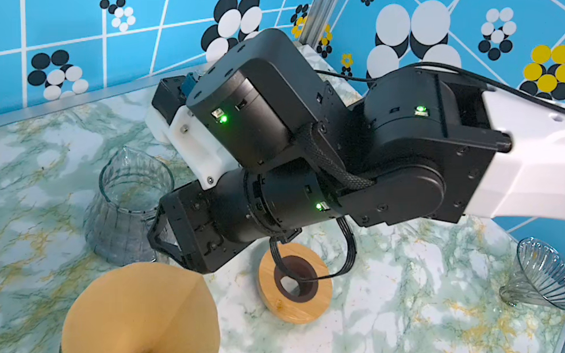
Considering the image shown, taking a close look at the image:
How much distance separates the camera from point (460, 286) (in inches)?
24.39

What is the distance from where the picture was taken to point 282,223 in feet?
0.909

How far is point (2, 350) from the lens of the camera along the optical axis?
14.39 inches

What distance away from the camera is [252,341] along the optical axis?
0.454 meters

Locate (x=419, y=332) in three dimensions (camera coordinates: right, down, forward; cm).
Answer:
(19.1, 20.1, 54.1)

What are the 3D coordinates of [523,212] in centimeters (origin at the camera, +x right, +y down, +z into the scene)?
(14.3, 2.0, 23.2)

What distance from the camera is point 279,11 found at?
2.705 ft

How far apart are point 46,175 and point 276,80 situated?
1.331 ft

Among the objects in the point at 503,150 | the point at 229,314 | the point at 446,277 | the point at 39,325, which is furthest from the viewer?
the point at 446,277

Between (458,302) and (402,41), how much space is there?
491mm

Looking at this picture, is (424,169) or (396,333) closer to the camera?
(424,169)

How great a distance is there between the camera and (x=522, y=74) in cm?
68.3

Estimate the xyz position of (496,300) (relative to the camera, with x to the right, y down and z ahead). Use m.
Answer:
(0.343, 0.185, 0.626)

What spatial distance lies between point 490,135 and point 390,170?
0.177 ft

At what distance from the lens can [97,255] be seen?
431 mm

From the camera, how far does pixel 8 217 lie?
0.440 m

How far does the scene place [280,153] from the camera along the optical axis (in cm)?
24.0

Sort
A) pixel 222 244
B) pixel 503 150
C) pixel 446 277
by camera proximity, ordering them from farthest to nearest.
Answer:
pixel 446 277, pixel 222 244, pixel 503 150

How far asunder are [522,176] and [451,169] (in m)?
0.039

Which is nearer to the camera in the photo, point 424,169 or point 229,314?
point 424,169

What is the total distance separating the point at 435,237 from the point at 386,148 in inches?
19.82

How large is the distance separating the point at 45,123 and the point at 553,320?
0.836 meters

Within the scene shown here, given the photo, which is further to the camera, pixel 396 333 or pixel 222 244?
pixel 396 333
